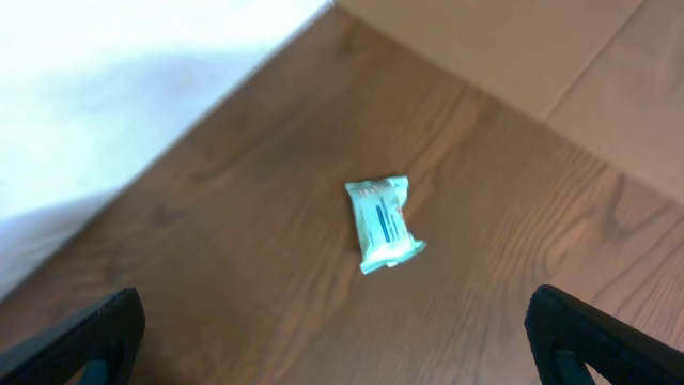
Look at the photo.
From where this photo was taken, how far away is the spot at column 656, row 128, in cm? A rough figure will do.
39 centimetres

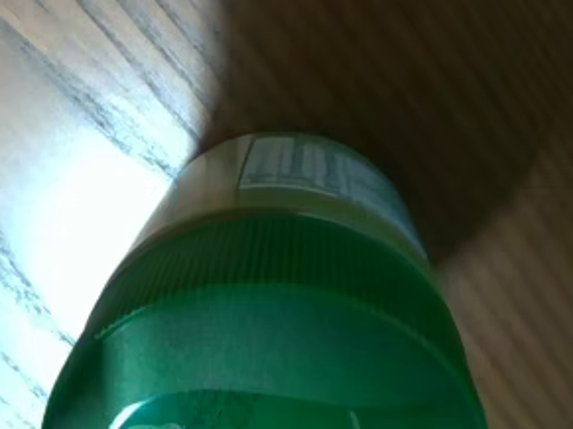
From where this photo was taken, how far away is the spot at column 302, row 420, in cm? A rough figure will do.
9 centimetres

